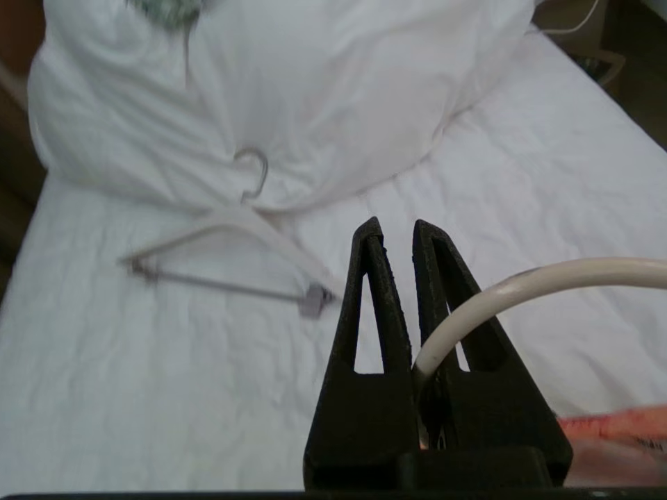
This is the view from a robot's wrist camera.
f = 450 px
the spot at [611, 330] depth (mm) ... 505
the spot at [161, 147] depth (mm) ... 802
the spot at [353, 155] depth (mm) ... 730
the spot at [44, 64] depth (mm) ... 914
